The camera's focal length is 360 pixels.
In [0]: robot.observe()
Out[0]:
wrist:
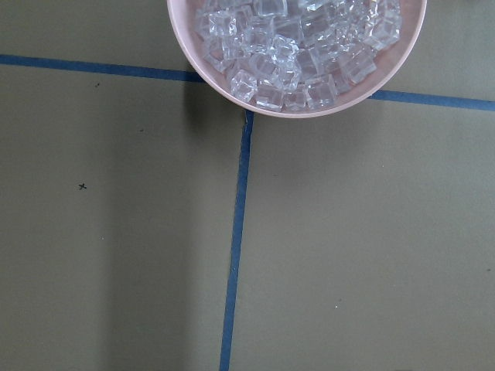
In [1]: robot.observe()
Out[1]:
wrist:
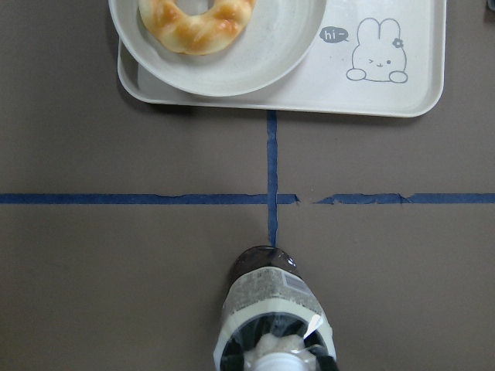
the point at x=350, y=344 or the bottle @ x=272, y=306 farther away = point at x=350, y=344
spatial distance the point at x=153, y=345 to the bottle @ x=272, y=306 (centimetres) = 19.4
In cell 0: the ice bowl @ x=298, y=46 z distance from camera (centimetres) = 31.1
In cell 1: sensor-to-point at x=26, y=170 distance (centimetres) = 34.5
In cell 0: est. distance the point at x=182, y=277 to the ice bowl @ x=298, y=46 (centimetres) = 25.6
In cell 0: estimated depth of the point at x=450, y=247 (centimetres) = 38.1
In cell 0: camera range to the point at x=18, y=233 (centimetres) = 37.9
